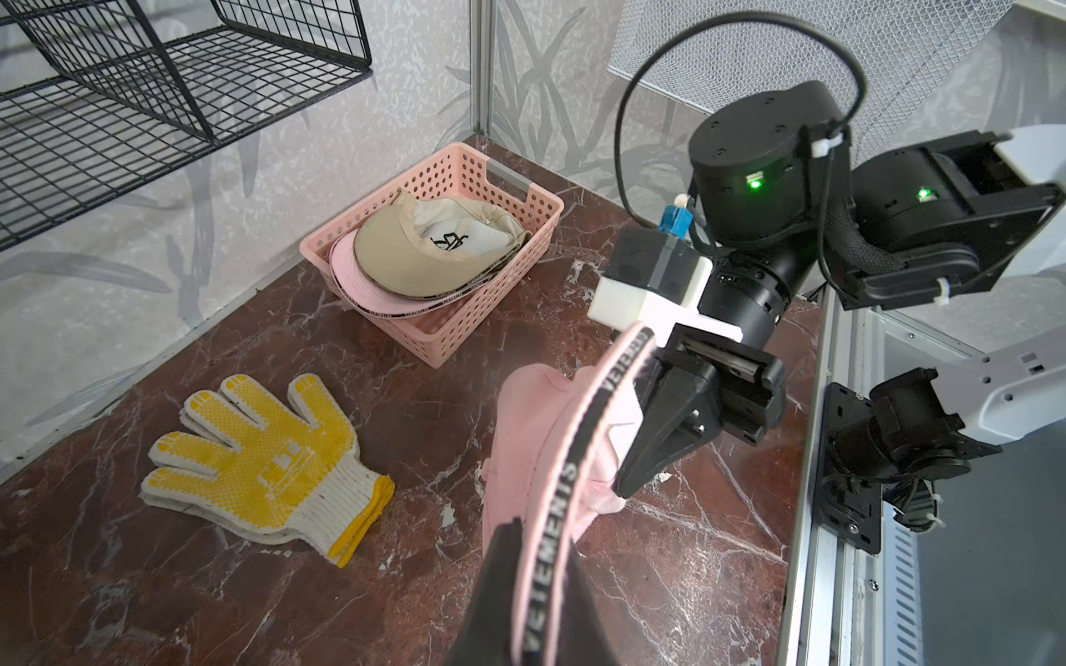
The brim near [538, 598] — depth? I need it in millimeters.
Approximately 60 millimeters.
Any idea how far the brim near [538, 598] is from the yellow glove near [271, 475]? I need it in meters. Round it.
They're about 0.42 meters apart.
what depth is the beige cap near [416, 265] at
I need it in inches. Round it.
Estimated at 17 inches.
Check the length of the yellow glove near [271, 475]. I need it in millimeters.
I'd say 233 millimeters.
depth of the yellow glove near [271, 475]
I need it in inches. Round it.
Estimated at 15 inches.
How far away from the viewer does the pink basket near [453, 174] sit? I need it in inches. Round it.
The pink basket near [453, 174] sits about 24 inches away.
